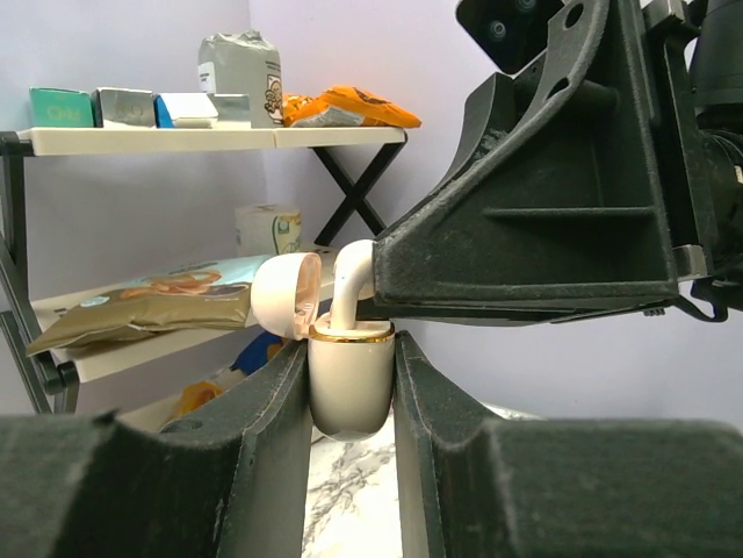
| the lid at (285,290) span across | 0.019 m |
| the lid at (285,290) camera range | 0.117 m |
